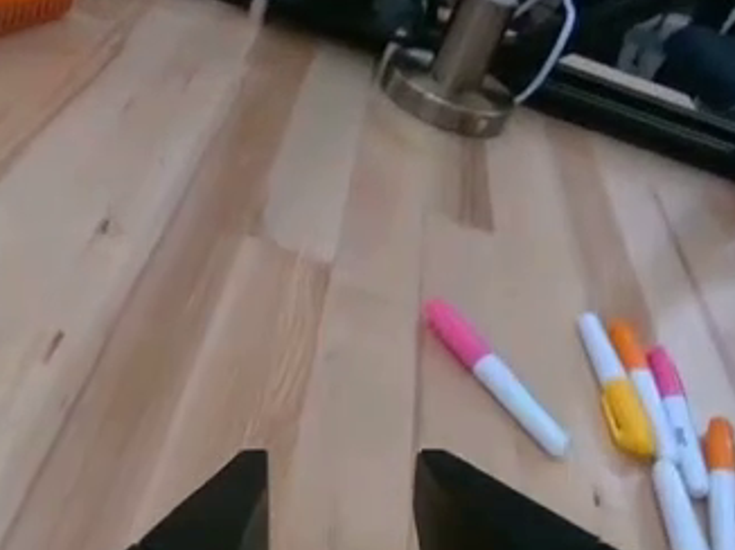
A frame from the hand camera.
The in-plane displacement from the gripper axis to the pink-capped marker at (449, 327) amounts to 6.3 centimeters right and 4.2 centimeters down.
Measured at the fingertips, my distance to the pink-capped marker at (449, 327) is 22.6 centimeters.
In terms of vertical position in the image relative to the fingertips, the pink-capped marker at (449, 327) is further up.
